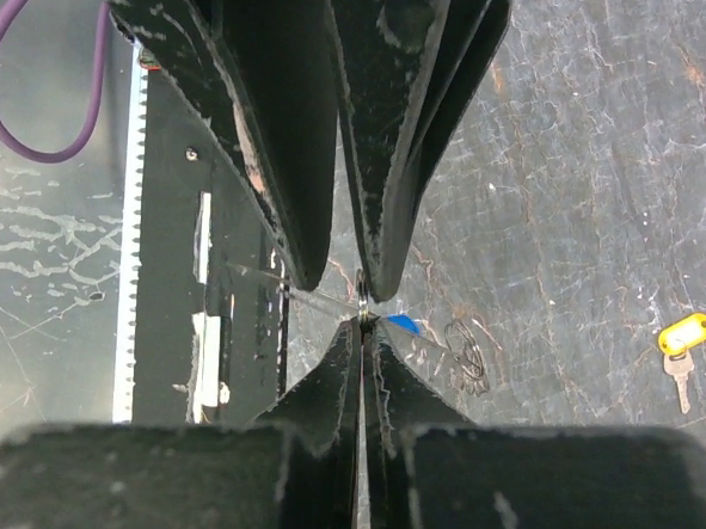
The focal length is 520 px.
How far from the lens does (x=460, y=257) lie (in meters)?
0.41

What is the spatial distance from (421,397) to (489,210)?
0.35 m

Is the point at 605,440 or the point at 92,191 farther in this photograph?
the point at 92,191

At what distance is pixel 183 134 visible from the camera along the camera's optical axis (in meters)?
0.41

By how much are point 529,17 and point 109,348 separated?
0.43 meters

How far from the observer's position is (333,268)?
412mm

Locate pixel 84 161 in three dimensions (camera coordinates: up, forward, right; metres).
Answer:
(0.080, 0.410, -0.210)

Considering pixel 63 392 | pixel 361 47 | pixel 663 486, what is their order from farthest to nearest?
1. pixel 63 392
2. pixel 361 47
3. pixel 663 486

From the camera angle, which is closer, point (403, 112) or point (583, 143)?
point (403, 112)

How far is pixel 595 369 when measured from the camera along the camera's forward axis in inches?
16.15

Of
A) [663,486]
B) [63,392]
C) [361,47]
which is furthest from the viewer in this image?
[63,392]

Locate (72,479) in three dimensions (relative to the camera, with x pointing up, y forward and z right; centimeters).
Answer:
(-1.3, 3.2, -1.7)

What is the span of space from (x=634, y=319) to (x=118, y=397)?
16.36 inches

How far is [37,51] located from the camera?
1.364 feet

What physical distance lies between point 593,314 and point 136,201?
0.38 meters

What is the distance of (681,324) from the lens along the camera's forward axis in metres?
0.41

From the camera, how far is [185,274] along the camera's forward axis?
0.41 m

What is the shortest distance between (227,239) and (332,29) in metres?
0.34

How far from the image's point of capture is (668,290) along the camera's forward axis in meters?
0.41

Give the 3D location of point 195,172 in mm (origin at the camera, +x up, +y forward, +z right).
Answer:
(72, 410, -123)

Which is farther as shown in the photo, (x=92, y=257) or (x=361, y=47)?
(x=92, y=257)

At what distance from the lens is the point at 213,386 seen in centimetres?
40.3

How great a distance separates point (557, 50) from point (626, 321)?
0.759ft
